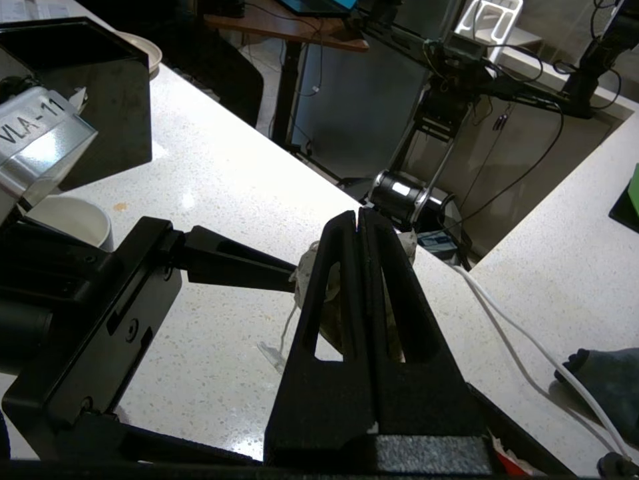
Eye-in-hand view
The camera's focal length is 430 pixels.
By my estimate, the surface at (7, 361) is 0.166 meters from the camera.
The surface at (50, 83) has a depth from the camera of 0.455 meters.
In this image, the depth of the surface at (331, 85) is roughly 1.926 meters.
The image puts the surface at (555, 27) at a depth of 1.751 meters.
